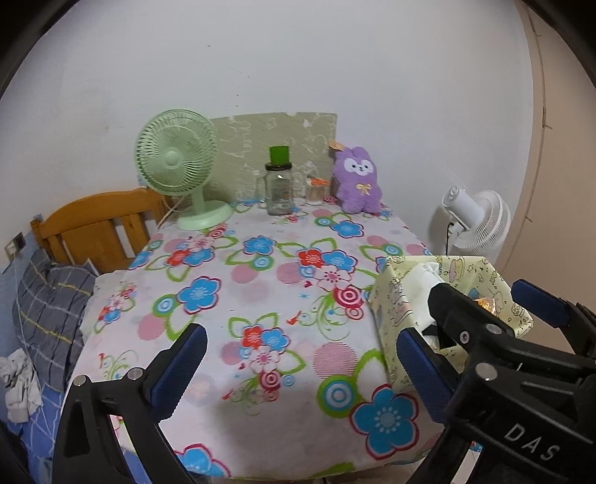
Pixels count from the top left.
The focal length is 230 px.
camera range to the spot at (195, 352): 0.095 m
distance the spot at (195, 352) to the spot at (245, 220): 0.546 m
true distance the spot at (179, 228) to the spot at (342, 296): 0.484 m
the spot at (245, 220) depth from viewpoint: 0.609 m
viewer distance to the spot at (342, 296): 0.371 m
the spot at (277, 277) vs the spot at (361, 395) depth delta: 0.181 m
